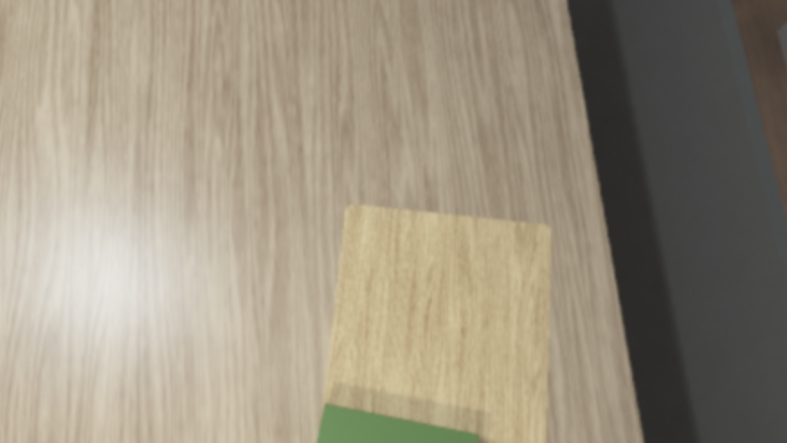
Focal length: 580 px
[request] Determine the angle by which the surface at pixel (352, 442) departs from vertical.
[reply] 90 deg
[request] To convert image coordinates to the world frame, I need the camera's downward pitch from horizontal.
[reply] 72 deg
